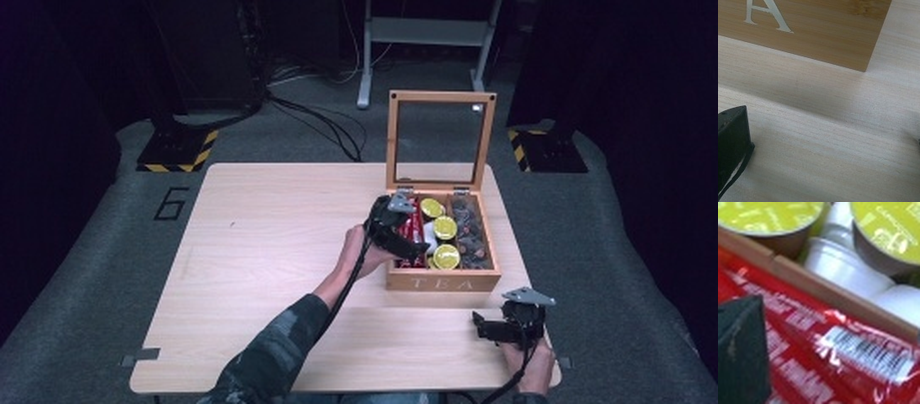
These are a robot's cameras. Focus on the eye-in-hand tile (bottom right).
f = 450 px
Work out how far the surface at column 871, row 400 is from the camera's viewpoint. Use centimetres. approximately 15.2 cm
which is nearer, the surface at column 774, row 287 or the surface at column 803, row 351 the surface at column 803, row 351
From where the camera sits, does the surface at column 904, row 349 lie nearer than the surface at column 873, row 271? True or false? true
what is distance of the surface at column 750, row 277 to the camera
Use centimetres. approximately 19.7 cm
